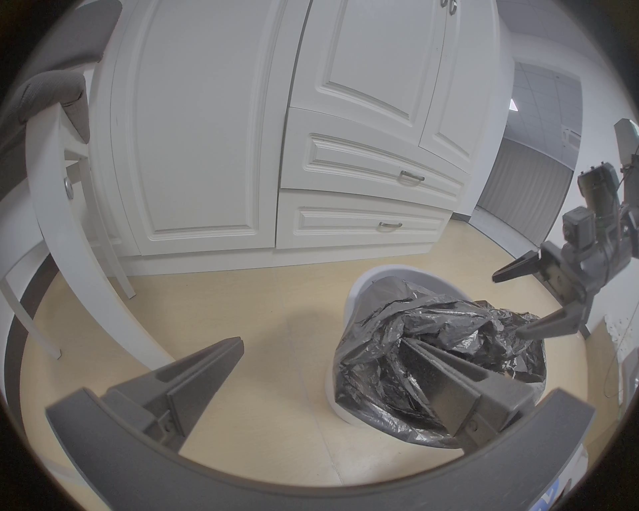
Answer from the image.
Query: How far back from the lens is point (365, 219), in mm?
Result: I'd say 546 millimetres.
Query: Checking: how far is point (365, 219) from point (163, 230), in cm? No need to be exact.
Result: It comes to 59 centimetres.
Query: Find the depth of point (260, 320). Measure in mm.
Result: About 395 millimetres.
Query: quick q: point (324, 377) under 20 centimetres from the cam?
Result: No
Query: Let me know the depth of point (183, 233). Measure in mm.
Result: Around 377 millimetres.
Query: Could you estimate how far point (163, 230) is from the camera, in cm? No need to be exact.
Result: About 35 centimetres from the camera.
